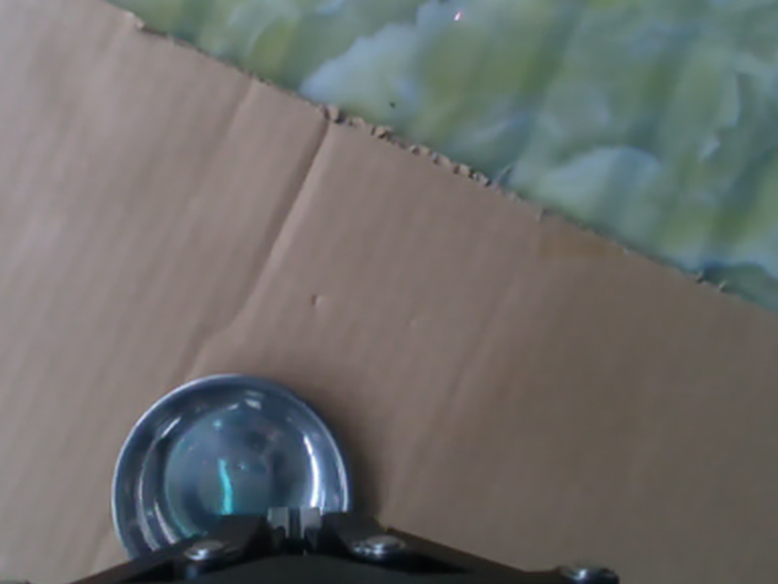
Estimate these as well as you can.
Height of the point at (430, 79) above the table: 0.0 centimetres
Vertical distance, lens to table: 31.3 centimetres
